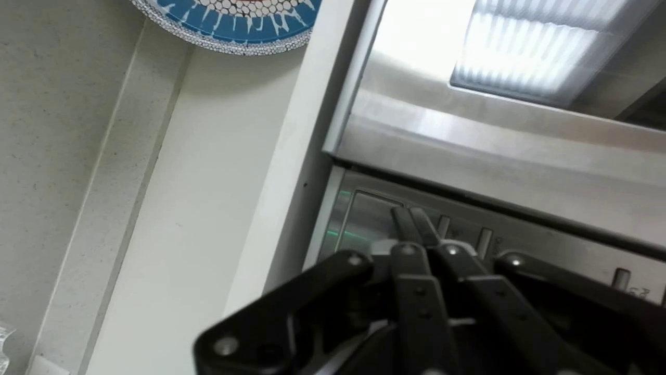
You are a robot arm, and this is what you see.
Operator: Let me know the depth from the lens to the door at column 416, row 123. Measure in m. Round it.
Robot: I'd say 0.19 metres.
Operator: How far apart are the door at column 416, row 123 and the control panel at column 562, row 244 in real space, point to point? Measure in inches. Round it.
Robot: ~4 inches
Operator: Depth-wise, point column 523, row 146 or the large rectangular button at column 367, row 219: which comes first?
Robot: That's point column 523, row 146.
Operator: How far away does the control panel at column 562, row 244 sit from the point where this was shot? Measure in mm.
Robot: It's about 186 millimetres away.
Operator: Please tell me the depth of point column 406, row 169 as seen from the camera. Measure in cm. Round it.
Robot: The depth is 19 centimetres.
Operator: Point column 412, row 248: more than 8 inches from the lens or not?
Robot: No.
